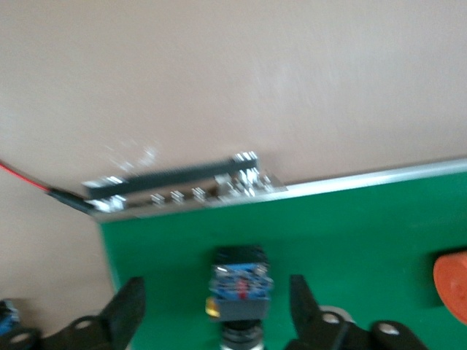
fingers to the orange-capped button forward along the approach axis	3.4 cm.
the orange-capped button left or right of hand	Right.
